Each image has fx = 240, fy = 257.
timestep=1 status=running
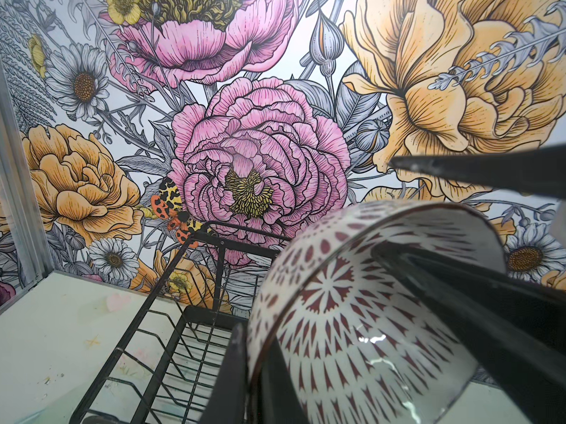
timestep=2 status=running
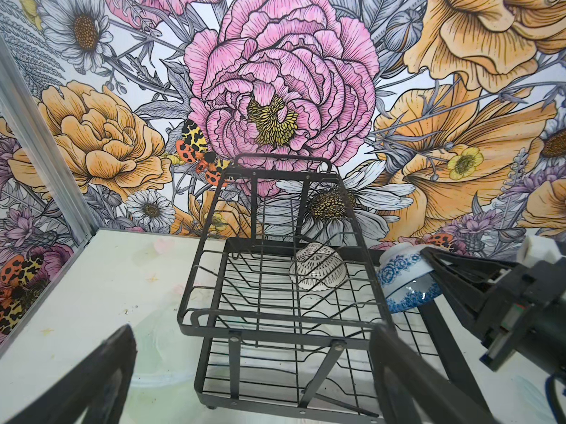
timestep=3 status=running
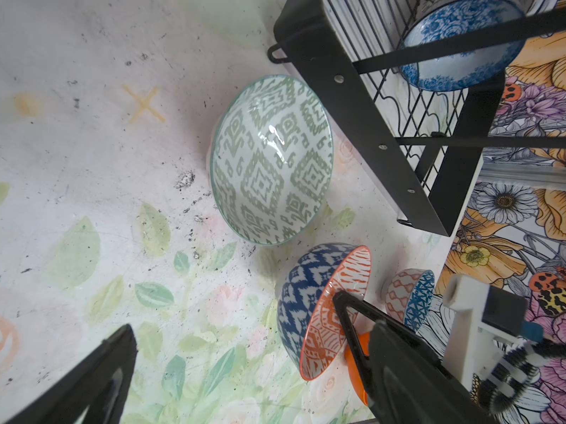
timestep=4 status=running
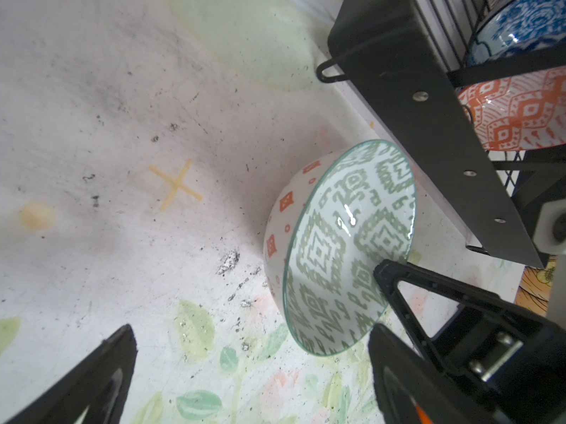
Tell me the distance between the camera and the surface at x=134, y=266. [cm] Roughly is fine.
12 cm
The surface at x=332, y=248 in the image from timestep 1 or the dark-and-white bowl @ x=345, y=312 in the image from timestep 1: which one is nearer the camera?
the surface at x=332, y=248 in the image from timestep 1
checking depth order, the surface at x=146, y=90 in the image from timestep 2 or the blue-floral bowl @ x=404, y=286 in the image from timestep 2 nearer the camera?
the blue-floral bowl @ x=404, y=286 in the image from timestep 2
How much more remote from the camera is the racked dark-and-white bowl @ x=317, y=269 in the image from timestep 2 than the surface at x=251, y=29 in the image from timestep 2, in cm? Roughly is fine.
11 cm
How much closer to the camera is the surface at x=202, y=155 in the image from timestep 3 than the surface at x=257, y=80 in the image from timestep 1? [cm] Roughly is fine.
18 cm
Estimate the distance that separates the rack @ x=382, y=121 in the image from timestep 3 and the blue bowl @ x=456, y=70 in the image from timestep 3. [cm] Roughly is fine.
21 cm
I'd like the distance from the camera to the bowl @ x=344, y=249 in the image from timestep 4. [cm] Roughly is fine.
20 cm
